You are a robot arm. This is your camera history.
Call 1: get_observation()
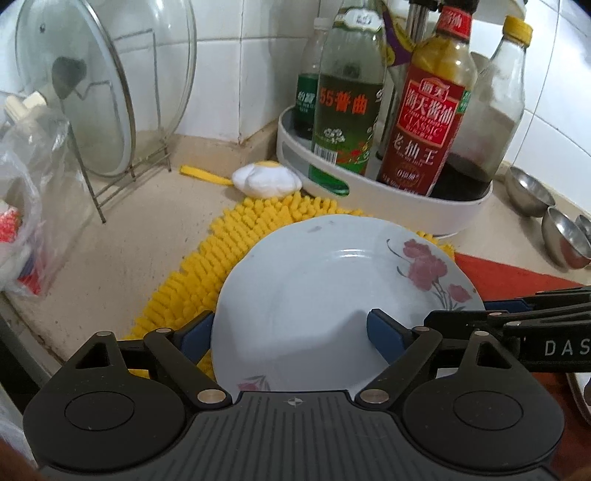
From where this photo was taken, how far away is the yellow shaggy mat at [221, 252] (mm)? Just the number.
223

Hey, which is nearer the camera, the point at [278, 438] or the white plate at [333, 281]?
point at [278, 438]

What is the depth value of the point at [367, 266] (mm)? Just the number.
178

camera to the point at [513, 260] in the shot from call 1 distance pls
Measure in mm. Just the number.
279

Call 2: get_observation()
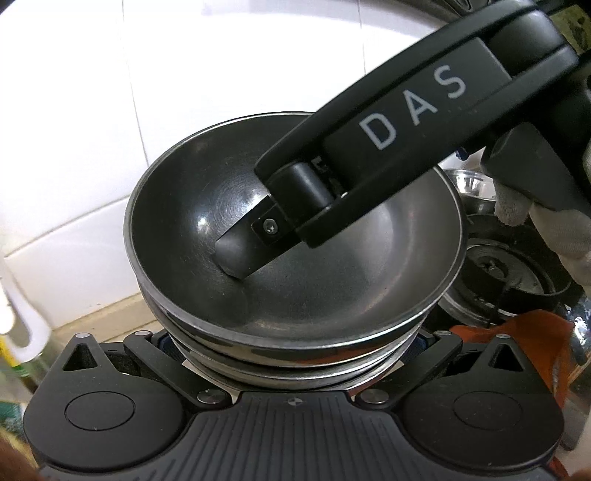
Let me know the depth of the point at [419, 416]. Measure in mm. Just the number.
50

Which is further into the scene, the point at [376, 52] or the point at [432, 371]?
point at [376, 52]

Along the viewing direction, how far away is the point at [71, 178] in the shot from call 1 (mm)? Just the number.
211

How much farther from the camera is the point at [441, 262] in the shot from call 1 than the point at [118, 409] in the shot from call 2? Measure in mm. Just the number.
129

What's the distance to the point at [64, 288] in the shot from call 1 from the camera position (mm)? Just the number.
196

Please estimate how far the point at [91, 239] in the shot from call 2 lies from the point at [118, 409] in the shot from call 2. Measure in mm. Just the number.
359

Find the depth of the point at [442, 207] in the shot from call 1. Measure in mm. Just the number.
234

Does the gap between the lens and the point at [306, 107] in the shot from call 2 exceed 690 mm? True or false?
False.

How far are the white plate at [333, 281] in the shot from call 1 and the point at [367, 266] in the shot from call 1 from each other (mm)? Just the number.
27

